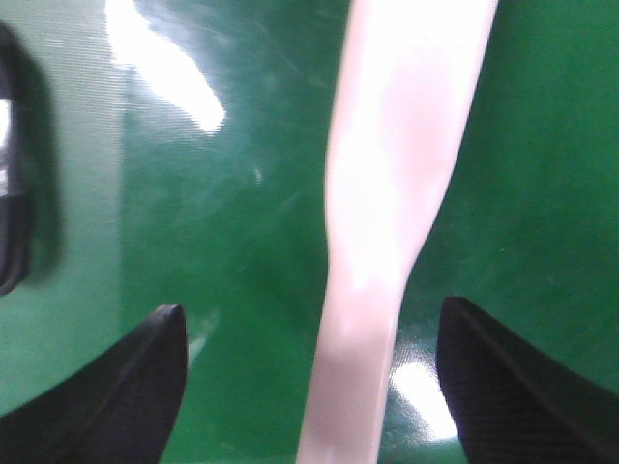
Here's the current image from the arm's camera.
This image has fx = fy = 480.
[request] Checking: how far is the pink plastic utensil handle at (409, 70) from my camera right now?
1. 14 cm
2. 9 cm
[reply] 1
